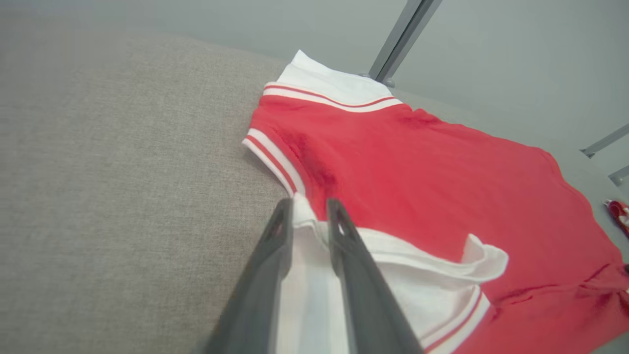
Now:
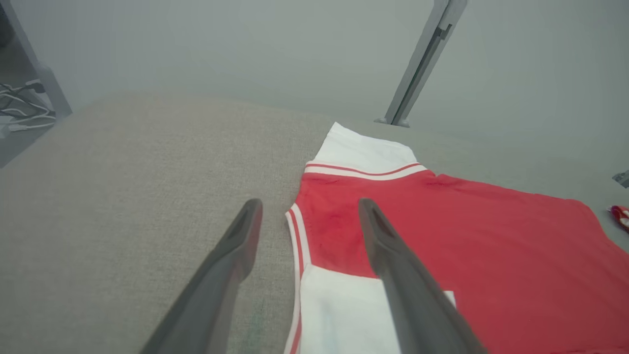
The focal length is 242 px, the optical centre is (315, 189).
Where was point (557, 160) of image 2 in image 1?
[552, 140]
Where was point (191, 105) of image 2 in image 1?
[87, 38]
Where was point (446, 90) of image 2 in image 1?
[441, 46]
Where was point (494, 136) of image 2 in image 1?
[478, 104]
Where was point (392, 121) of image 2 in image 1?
[376, 77]
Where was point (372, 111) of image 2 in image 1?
[354, 65]
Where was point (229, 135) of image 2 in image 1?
[149, 94]
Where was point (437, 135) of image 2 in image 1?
[440, 105]
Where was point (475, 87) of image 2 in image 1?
[472, 45]
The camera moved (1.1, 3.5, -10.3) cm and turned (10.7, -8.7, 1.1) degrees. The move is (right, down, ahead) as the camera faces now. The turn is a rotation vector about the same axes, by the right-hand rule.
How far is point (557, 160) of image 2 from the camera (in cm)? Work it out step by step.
In image 1: (552, 140)
Lens distortion: too large to triangulate
Depth ≈ 48.7 cm
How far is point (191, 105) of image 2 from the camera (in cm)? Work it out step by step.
In image 1: (87, 38)
Lens distortion: too large to triangulate
Depth ≈ 35.6 cm
